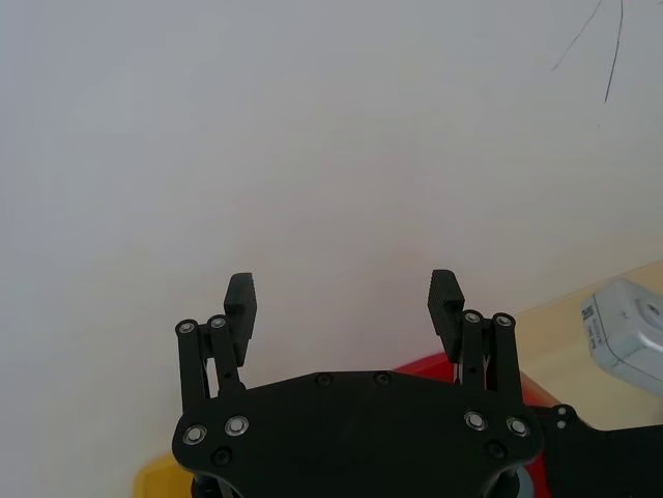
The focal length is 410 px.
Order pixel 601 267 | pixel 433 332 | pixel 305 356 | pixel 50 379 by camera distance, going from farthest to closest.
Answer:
pixel 601 267, pixel 433 332, pixel 305 356, pixel 50 379

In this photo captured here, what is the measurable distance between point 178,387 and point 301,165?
21.4 cm

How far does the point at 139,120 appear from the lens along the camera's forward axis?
0.279 meters

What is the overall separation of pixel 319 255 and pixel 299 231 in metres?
0.030

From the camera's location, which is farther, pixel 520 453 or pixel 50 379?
pixel 50 379

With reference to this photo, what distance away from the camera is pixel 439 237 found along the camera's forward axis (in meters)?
0.420

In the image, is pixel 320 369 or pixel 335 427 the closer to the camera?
pixel 335 427

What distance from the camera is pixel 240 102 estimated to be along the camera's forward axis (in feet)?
0.984

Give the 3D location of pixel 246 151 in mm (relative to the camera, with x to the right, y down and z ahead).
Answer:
(-65, -76, 314)

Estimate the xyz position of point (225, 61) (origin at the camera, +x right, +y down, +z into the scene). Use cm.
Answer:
(-7.4, -13.4, 28.7)

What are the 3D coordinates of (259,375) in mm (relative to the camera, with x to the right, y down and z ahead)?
(-65, 114, 373)

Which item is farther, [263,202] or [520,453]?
[263,202]

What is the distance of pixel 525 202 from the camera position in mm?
456

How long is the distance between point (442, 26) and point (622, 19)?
0.199 m

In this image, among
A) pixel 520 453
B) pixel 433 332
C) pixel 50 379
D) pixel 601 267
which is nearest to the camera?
pixel 520 453

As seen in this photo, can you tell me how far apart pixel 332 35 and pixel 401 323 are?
0.278m

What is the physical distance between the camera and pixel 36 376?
29.6 cm

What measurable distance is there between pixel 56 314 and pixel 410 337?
0.323 m

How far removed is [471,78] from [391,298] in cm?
21.8

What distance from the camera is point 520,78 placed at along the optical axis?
377 millimetres

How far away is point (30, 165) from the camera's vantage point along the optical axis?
26.2 centimetres

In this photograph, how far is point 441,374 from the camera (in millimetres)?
442

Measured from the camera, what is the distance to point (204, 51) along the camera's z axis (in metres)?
0.280
